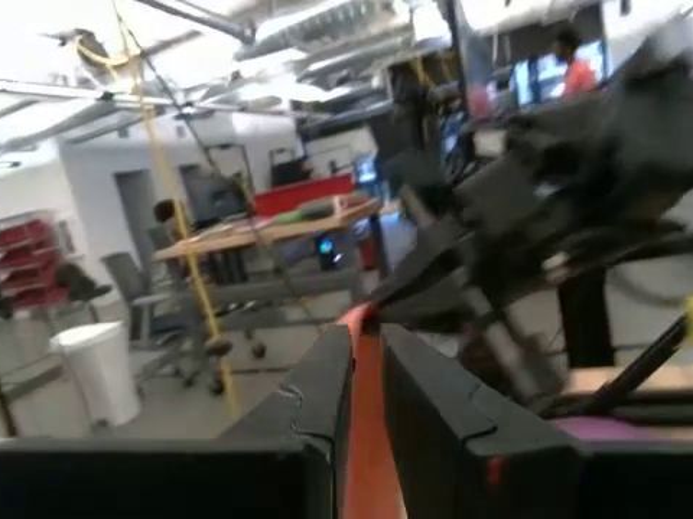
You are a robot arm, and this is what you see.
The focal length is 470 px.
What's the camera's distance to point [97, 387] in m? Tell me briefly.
Somewhere near 2.81 meters.
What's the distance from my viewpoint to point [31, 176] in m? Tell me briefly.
Looks like 4.73 meters.
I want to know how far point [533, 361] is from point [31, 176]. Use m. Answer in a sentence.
It's about 5.69 meters.
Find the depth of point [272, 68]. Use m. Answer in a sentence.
The depth is 5.38 meters.
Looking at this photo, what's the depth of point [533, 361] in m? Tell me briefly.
Estimated at 0.26 meters.
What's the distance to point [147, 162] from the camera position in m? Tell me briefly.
About 5.55 meters.
